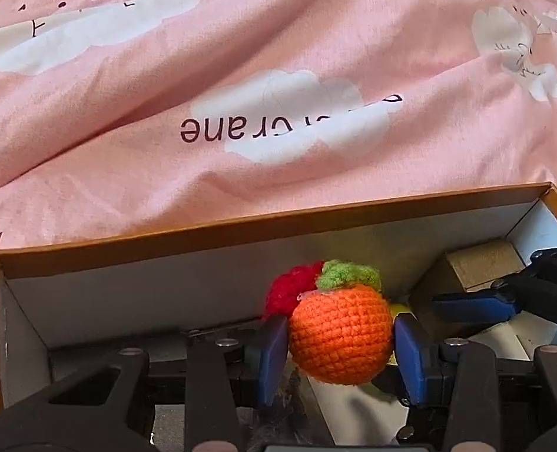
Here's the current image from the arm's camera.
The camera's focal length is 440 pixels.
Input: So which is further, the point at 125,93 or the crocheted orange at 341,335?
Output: point at 125,93
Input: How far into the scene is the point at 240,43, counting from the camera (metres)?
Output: 0.329
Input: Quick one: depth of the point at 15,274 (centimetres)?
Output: 14.4
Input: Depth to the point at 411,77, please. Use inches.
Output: 14.6
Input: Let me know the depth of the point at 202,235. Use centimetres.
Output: 16.6
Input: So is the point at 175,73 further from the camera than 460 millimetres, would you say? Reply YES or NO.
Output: NO
